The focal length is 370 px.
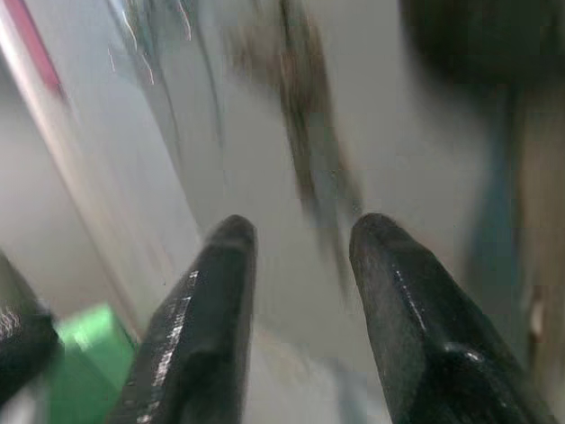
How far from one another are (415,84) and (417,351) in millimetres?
54

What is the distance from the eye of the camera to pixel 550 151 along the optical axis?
63mm

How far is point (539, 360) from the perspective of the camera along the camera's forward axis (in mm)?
79

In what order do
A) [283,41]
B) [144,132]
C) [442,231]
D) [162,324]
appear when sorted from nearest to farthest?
1. [162,324]
2. [442,231]
3. [283,41]
4. [144,132]

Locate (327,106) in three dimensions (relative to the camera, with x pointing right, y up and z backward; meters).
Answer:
(0.013, 0.029, -0.102)

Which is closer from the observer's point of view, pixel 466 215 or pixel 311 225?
pixel 466 215

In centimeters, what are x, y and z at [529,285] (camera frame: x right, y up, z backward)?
(5.0, -1.5, -7.4)

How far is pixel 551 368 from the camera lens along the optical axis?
0.078 meters

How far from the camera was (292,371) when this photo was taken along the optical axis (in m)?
0.201

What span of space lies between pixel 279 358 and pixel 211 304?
0.538 feet

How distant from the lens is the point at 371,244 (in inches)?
3.56

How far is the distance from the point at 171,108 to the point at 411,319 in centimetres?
18.4

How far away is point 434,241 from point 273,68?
0.070 m

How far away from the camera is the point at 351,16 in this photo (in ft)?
0.278

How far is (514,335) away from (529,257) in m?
0.020

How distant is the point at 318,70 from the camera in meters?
0.099

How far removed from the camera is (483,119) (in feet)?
0.230

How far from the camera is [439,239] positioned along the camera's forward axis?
8.4 cm

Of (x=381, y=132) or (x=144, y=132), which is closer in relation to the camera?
(x=381, y=132)

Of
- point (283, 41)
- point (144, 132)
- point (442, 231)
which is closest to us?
point (442, 231)

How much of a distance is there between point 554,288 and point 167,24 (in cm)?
17.9

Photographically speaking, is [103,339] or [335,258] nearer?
[335,258]

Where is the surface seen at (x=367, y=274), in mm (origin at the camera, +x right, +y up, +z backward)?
(21, -15, -91)
